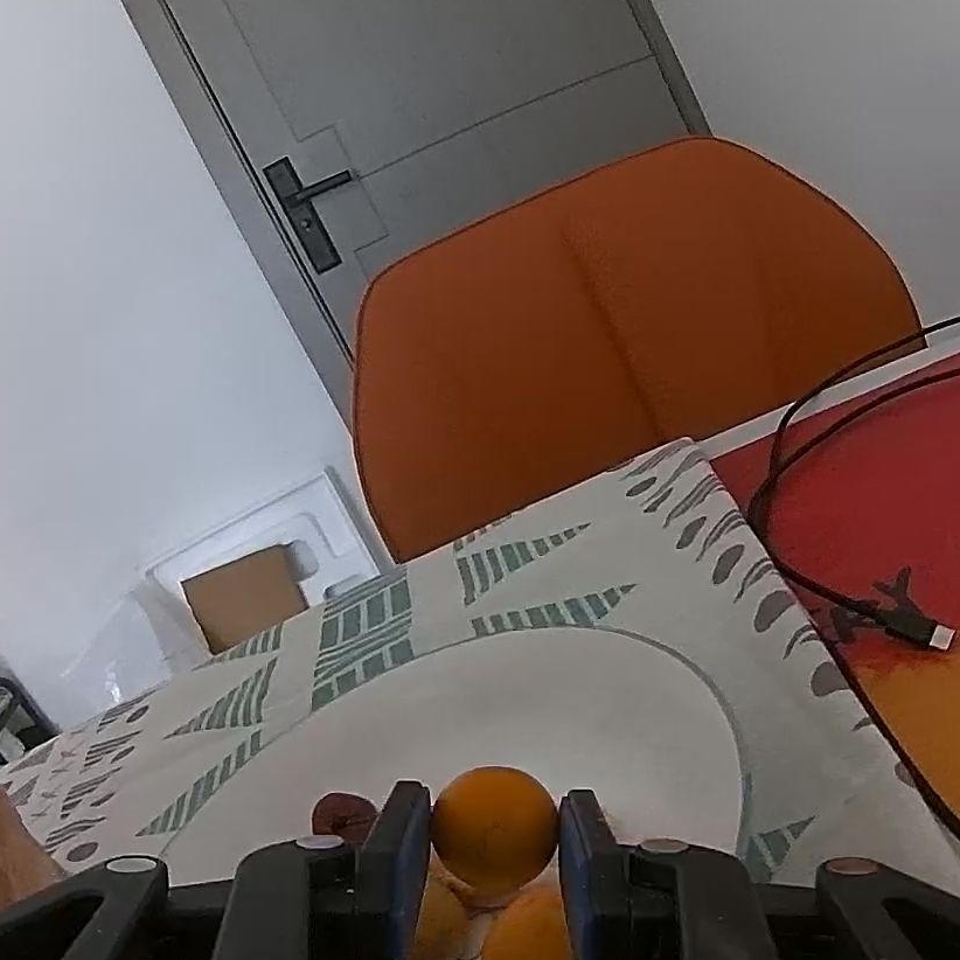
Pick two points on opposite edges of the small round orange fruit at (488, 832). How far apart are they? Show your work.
Actual span: about 1.8 cm
Edges: (447, 869), (541, 787)
Apparent span = sqrt((541 - 447)^2 + (869 - 787)^2) = 125 px
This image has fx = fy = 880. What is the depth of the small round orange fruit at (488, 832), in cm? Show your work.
Depth = focal length * actual span / apparent span = 880 * 1.8 / 125 = 12.7 cm
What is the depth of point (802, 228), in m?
0.63
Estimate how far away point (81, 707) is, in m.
1.85
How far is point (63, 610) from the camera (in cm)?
175.9
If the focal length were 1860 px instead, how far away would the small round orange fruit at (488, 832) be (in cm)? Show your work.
Depth = focal length * actual span / apparent span = 1860 * 1.8 / 125 = 26.8 cm
